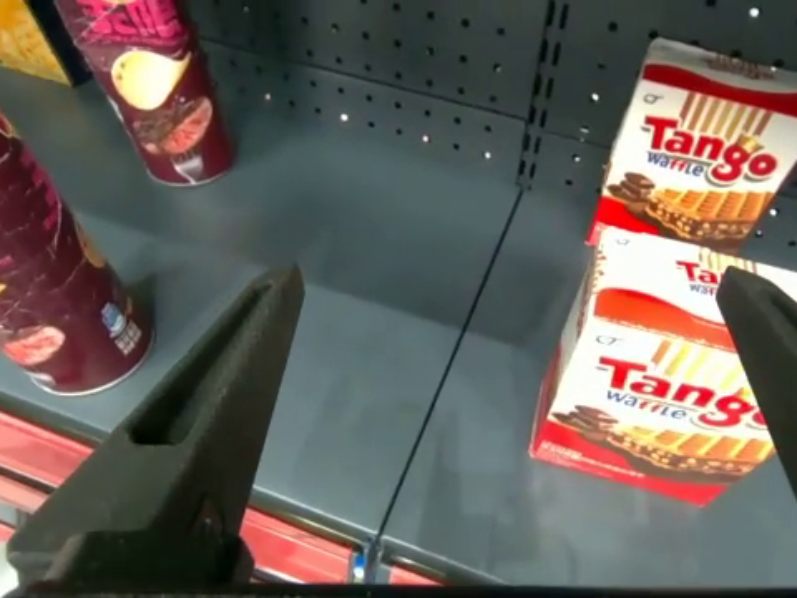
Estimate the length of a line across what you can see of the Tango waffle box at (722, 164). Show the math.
Actual size ≈ 9.9 cm
Edges: (617, 138), (783, 180)
Size in the image = √((783 − 617)² + (180 − 138)²) = 171 px
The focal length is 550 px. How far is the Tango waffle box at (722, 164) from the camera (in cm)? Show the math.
Distance from the camera = focal length × actual size / size in the image = 550 × 9.9 / 171 = 31.8 cm
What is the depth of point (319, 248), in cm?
38.9
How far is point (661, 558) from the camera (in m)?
0.279
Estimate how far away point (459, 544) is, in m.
0.277
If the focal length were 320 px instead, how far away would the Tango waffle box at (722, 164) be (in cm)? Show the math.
Distance from the camera = focal length × actual size / size in the image = 320 × 9.9 / 171 = 18.5 cm
